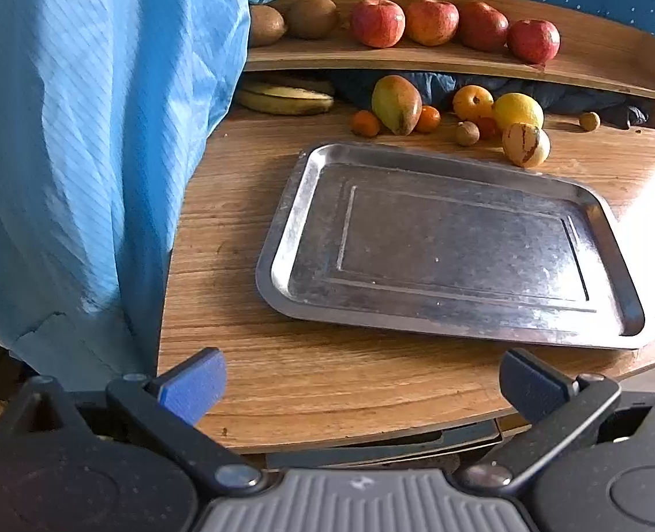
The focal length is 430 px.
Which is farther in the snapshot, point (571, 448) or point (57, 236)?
point (57, 236)

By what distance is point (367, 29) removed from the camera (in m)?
0.404

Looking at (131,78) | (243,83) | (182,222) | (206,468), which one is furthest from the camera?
(243,83)

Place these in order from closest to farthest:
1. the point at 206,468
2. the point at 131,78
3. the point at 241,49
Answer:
the point at 206,468 < the point at 131,78 < the point at 241,49

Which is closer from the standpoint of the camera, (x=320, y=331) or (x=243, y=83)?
(x=320, y=331)

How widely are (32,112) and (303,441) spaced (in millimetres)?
245

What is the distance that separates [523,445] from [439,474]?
18 mm

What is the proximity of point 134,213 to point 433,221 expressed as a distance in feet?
0.791

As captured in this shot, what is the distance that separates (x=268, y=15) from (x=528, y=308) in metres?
0.389

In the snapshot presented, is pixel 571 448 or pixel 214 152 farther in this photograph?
pixel 214 152

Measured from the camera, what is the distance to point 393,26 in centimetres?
39.9

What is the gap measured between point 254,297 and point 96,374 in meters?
0.232

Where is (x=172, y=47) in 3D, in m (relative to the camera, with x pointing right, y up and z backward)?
(-0.119, 0.160, -0.272)

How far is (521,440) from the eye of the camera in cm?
6.9

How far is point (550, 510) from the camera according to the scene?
1.92 inches

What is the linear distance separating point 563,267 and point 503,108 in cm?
19.6

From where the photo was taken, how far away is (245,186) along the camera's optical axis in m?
0.364

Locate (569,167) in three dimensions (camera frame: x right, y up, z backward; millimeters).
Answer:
(268, 109, -411)

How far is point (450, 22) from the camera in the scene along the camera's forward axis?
417 millimetres

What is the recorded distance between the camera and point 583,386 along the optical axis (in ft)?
0.291

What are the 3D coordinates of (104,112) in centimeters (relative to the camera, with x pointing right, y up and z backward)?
(-14.1, 9.2, -22.7)

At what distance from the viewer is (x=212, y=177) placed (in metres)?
0.370

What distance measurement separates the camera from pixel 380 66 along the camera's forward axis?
1.378ft
